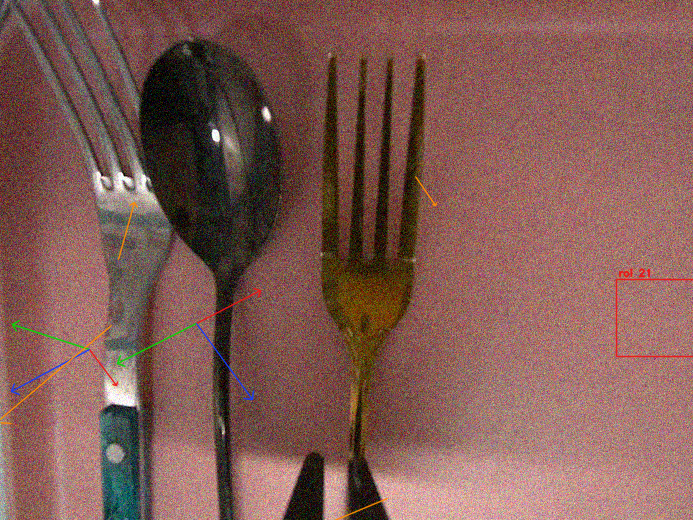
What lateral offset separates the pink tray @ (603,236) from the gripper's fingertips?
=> Right: 2.9 inches
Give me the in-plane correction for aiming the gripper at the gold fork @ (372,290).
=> Right: 0.4 inches and up: 1.6 inches
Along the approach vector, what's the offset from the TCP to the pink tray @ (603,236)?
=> Around 1.1 inches
